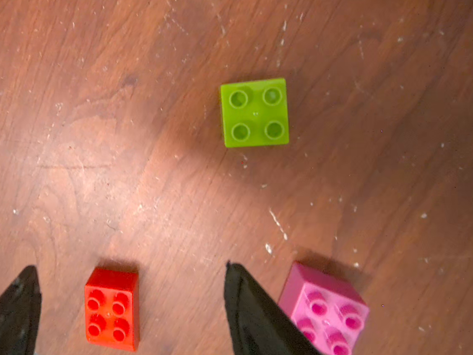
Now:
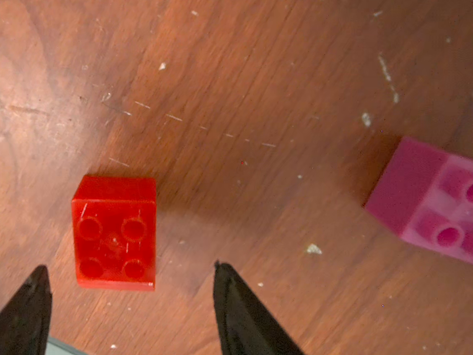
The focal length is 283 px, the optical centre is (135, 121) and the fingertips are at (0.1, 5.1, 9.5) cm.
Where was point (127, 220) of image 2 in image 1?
[114, 303]
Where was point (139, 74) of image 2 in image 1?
[127, 210]
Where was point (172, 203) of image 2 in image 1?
[149, 291]
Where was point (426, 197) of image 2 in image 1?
[296, 308]
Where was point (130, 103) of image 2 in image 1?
[122, 226]
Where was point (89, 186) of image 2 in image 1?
[96, 276]
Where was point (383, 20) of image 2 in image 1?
[268, 190]
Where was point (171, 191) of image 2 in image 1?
[148, 283]
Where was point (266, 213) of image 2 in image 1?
[211, 305]
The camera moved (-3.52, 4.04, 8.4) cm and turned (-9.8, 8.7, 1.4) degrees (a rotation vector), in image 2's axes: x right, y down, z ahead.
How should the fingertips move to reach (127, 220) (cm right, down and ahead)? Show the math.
Match in image 1: (114, 303)
Lens distortion: small
Corrected for the turn = (114, 303) rotated by (9.8, -8.7, -1.4) degrees = (77, 245)
Disparity in x = 77 - 127 = -50 px
Pixels from centre = 77 - 135 = -58 px
Depth = (focal length * move right - pixels from centre * move ahead) / disparity = (283 * (-3.52) - (-58) * 8.4) / (-50) = (-996.16 - (-487.2)) / (-50) = -508.96 / (-50) = 10.2 cm
Right of the camera ≈ -0.3 cm
Down from the camera ≈ 3.3 cm
Offset = (right, down, depth) - fingertips = (-0.3, 3.3, 10.2) - (0.1, 5.1, 9.5) = (-0.4, -1.8, 0.7) cm
Between the fingers? maybe
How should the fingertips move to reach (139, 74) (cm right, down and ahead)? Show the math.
Match in image 1: (127, 210)
Lens distortion: small, but non-square pixels can throw off triangulation
Depth ≈ 11.1 cm
Right of the camera = (x - centre x) * depth / focal length = (139 - 135) * 11.1 / 283 = 0.2 cm
Down from the camera = (y - centre y) * depth / focal length = (74 - 121) * 11.1 / 283 = -1.8 cm
Offset = (right, down, depth) - fingertips = (0.2, -1.8, 11.1) - (0.1, 5.1, 9.5) = (0.1, -6.9, 1.6) cm
Between the fingers? no
